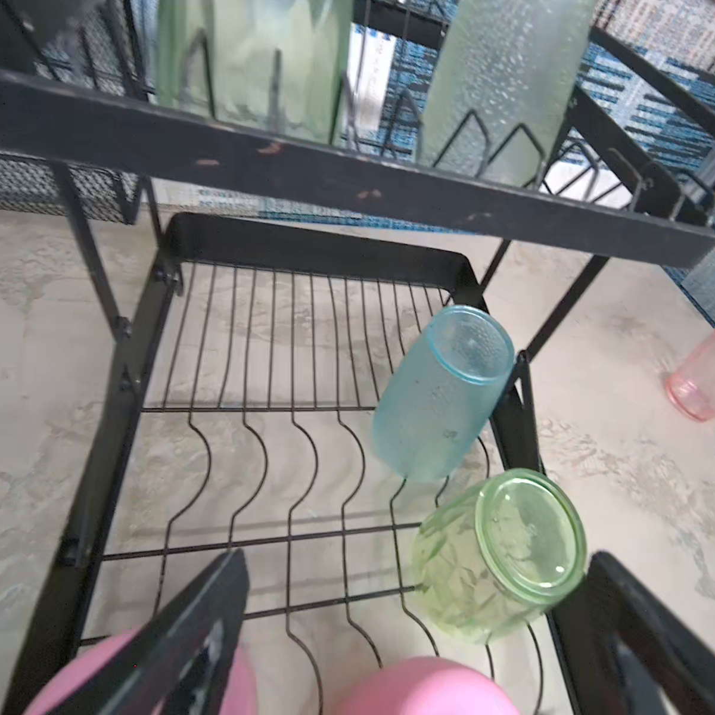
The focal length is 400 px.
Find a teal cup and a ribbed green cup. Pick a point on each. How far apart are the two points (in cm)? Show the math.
Teal cup: pixel (440, 397), depth ~ 24.4 cm
Ribbed green cup: pixel (497, 557), depth ~ 20.2 cm
Offset across the image ~ 7.6 cm
Depth offset = 24.4 - 20.2 = 4.2 cm
Distance = sqrt(offset across the image**2 + depth offset**2) = sqrt(7.6**2 + 4.2**2) = 8.7 cm
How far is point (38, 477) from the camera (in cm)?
25.9
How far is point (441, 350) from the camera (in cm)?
23.6
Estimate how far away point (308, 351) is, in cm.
36.5
